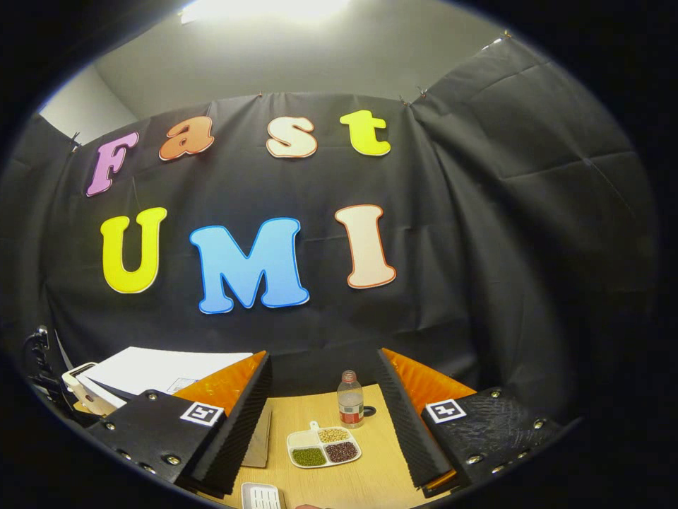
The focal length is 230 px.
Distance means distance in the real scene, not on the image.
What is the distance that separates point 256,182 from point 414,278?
0.636 m

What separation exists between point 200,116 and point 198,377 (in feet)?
3.207

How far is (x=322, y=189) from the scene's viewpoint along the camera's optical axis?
2.351 feet

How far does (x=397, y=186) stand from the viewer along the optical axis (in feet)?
2.548

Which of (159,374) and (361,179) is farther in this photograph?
(361,179)

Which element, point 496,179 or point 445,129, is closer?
point 496,179

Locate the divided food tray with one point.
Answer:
[323,447]

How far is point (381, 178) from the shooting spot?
77.3cm

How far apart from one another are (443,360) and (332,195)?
77.9 centimetres

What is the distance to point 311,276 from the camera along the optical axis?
67.7 centimetres

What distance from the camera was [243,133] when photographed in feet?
2.163

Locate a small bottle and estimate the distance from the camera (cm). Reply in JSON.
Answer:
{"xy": [350, 399], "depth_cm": 41.2}

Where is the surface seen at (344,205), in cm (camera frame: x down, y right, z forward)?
(-18.3, 1.9, 72.8)

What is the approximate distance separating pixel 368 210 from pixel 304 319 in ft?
1.474

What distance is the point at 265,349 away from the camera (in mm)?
605

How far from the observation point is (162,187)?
1.799ft

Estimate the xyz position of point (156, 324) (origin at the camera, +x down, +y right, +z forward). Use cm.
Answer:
(25.0, -57.3, 51.0)

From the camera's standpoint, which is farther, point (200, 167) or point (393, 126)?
point (393, 126)

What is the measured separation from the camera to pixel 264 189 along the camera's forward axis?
2.187 feet
